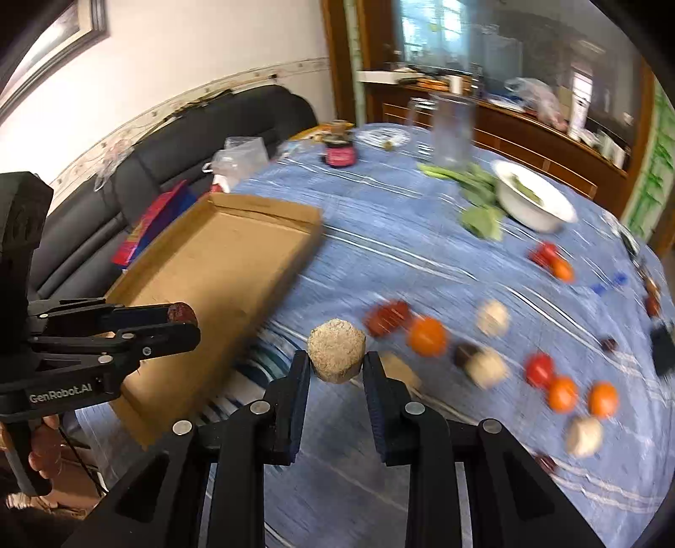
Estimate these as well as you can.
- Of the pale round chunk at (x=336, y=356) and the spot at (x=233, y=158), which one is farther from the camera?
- the spot at (x=233, y=158)
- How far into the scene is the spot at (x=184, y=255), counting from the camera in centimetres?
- 31.9 centimeters
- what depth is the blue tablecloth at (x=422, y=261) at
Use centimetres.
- 27.6 centimeters
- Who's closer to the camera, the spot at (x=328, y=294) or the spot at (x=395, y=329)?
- the spot at (x=395, y=329)
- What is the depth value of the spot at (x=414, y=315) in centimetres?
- 23.4 centimeters
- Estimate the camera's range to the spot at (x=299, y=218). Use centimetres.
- 31.1 centimeters
